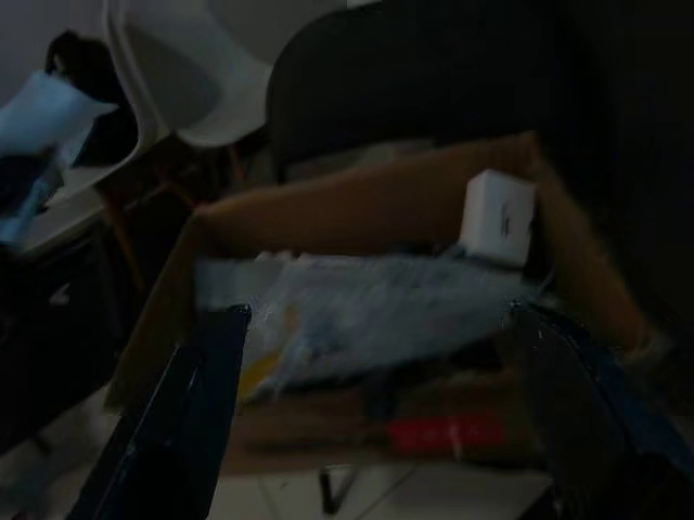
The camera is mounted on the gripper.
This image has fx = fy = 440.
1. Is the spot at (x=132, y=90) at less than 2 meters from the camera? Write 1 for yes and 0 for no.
1
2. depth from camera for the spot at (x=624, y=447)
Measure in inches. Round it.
Looks like 3 inches.
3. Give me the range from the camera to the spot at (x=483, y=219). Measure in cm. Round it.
The spot at (x=483, y=219) sits about 51 centimeters away.
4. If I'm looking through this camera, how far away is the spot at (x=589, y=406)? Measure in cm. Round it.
It's 7 centimeters away.
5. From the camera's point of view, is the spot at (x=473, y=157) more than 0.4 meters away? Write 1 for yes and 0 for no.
1
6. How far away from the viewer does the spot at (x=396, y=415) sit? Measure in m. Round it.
Roughly 0.37 meters.
